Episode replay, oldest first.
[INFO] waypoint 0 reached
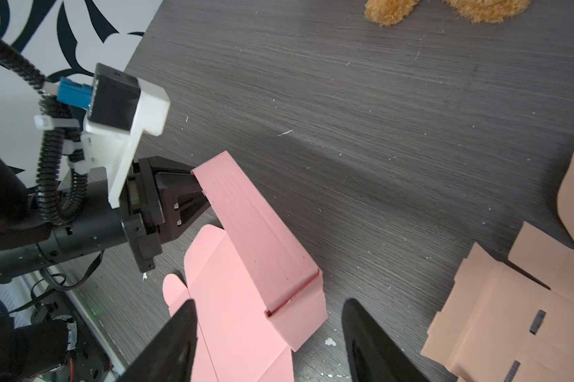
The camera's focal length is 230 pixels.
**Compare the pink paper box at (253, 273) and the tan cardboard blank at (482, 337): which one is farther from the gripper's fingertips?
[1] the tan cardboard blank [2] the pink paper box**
[1]

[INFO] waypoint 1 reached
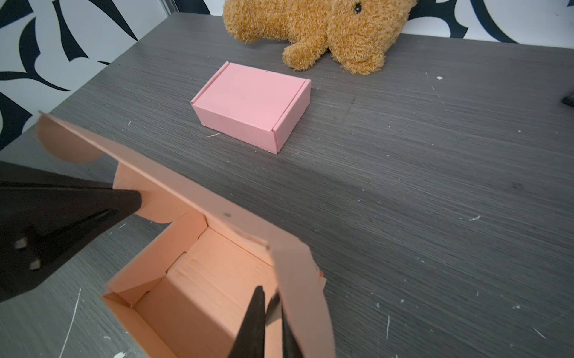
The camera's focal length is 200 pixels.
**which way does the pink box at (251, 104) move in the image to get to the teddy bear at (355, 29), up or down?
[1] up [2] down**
[1]

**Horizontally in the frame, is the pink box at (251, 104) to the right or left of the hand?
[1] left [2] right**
[1]

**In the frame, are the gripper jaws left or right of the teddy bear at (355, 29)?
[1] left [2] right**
[1]

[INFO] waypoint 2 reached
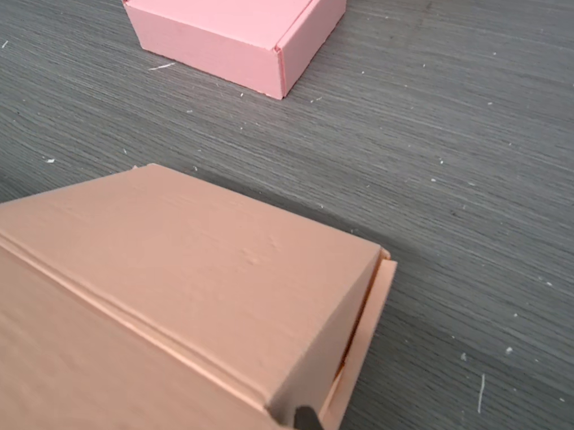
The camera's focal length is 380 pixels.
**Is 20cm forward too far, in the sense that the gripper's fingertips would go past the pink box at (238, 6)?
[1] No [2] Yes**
[1]

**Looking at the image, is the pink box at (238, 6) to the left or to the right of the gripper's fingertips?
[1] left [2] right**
[1]

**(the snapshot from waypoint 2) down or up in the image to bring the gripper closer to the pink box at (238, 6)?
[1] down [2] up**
[2]

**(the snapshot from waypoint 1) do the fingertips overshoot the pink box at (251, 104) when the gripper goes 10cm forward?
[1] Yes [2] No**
[2]

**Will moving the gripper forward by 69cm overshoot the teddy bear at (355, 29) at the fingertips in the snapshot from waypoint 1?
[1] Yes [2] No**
[1]

